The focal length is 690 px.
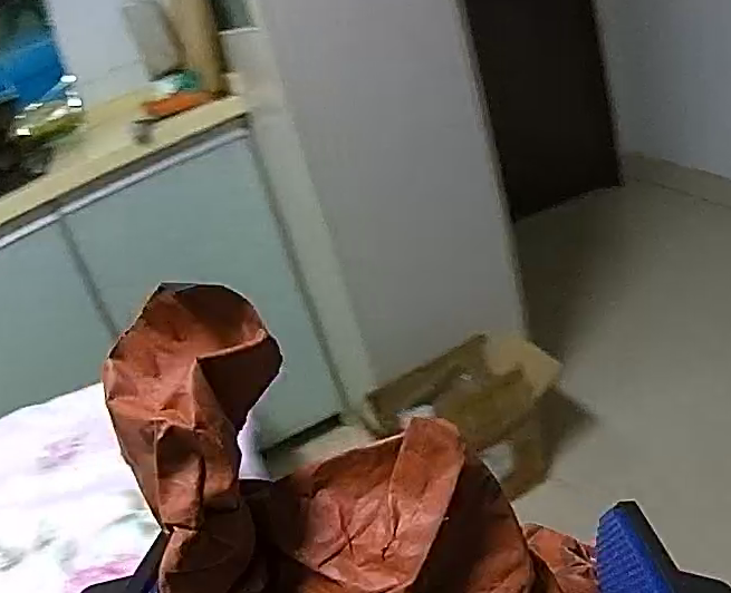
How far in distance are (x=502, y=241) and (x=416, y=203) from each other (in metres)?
0.193

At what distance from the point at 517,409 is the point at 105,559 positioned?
0.876 m

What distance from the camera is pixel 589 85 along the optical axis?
222.1cm

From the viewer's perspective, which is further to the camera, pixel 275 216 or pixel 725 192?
pixel 725 192

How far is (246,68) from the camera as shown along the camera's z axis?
43.20 inches

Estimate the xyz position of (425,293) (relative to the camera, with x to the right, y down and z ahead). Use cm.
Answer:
(10.4, -0.5, 119.0)

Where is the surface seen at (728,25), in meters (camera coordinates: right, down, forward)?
(1.036, -0.813, 1.690)

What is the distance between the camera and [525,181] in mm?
2256

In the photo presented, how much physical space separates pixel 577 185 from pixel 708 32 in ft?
2.453

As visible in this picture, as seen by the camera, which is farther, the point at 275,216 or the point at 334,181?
the point at 275,216

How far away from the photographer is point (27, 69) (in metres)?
1.493

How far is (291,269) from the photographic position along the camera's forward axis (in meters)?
1.366

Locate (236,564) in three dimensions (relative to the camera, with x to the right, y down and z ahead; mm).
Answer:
(-19, 38, 93)

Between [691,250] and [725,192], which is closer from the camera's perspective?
[691,250]

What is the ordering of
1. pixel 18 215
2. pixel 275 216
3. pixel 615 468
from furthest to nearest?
1. pixel 275 216
2. pixel 615 468
3. pixel 18 215

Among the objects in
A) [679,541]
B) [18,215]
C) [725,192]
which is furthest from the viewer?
[725,192]

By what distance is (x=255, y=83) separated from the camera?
108.1 cm

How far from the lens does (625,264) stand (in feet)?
6.069

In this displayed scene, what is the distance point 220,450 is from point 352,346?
3.802ft

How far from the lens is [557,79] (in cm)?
216.7

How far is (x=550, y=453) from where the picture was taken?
1.298 m

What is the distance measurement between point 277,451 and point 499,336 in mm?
574

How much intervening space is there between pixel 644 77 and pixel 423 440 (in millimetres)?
2330
